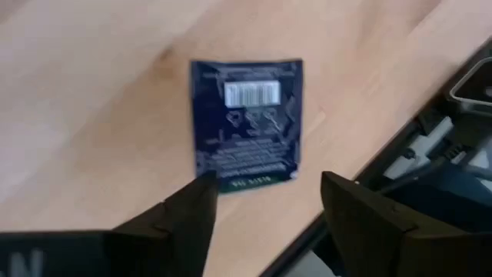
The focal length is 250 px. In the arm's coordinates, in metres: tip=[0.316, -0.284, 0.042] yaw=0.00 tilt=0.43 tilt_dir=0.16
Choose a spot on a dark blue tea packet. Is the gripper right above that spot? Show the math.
Dark blue tea packet: pixel (246, 122)
Where the gripper would land: (238, 157)
Gap right in the image ~ 0.005 m
Gap up in the image ~ 0.020 m
Image right, in the arm's axes = (cos(yaw), sin(yaw)) = (cos(0.00), sin(0.00)) = (1.000, 0.000)
Image up, in the arm's axes = (-sin(yaw), cos(yaw)) = (0.000, 1.000)
Move = gap right * image right + gap up * image up = 0.005 * (1.000, 0.000) + 0.020 * (0.000, 1.000) = (0.005, 0.020) m
New position = tip + move = (0.316, -0.284) + (0.005, 0.020) = (0.321, -0.264) m
Length of the move = sqrt(0.005**2 + 0.020**2) = 0.021 m
Lined up (within 0.02 m)? 0.021 >= 0.02, so no
